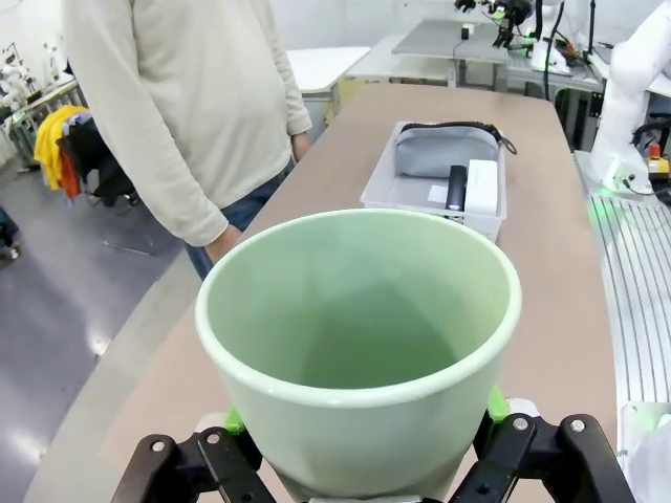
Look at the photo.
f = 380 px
more distant of point [61, 218] / point [31, 102] - point [31, 102]
point [121, 367] depth from viewpoint - 1.46 metres
farthest of point [485, 437] and point [96, 342] - point [96, 342]
point [474, 298] → point [96, 342] length - 1.95 metres
point [264, 43] distance from lens - 0.69 metres
point [474, 298] z distance from camera - 0.10 metres
